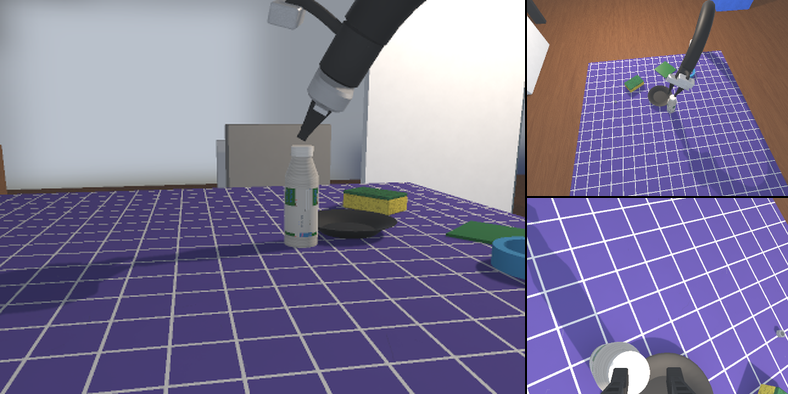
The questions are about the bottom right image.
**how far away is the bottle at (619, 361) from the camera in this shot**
5.5 in

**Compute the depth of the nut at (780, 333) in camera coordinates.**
15.1 in

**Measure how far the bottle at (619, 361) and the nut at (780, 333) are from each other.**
14.0 in

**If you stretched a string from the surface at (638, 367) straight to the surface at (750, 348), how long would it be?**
10.8 in

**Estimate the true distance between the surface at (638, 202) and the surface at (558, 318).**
9.3 in

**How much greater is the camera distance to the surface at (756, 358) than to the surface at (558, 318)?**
3.8 in

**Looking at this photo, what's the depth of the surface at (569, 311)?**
10.2 in

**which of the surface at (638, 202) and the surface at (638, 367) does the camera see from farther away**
the surface at (638, 202)

